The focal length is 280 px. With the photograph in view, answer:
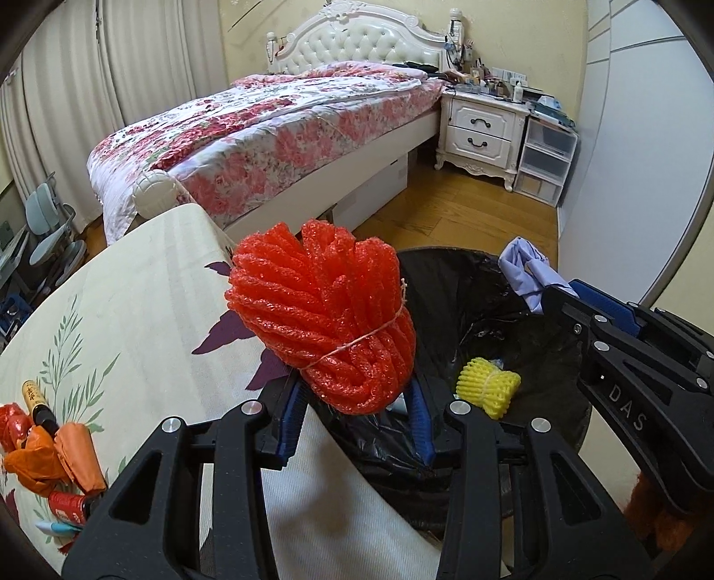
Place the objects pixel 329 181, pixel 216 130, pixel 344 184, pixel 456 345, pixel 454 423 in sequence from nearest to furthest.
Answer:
pixel 454 423, pixel 456 345, pixel 216 130, pixel 329 181, pixel 344 184

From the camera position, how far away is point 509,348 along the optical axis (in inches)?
11.24

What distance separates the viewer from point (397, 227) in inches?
49.09

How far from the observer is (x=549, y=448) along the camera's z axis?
52mm

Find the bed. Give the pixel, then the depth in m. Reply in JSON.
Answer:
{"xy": [267, 133], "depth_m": 0.581}

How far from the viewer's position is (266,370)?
13.7 centimetres

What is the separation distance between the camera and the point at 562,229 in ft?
3.869

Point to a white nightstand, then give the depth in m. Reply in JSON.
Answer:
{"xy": [482, 130], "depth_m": 1.300}

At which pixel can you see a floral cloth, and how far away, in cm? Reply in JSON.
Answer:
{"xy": [133, 312], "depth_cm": 16.1}

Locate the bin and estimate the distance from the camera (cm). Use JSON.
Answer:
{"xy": [451, 261], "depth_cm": 29.1}

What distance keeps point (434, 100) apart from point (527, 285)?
155.7cm

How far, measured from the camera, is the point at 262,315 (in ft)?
0.275

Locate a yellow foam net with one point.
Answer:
(488, 386)

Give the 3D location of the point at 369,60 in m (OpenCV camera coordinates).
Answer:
(0.087, -1.758, 1.592)

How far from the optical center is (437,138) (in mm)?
1610

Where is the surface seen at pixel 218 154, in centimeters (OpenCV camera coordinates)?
(-30.7, -29.5, 49.7)

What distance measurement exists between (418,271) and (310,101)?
2.364 ft

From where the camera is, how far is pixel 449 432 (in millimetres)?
69

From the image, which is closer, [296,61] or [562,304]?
[562,304]

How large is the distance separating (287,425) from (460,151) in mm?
1787

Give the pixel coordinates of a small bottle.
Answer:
(38, 399)

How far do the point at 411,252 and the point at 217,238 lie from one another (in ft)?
0.645

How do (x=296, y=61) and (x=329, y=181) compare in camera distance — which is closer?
(x=329, y=181)
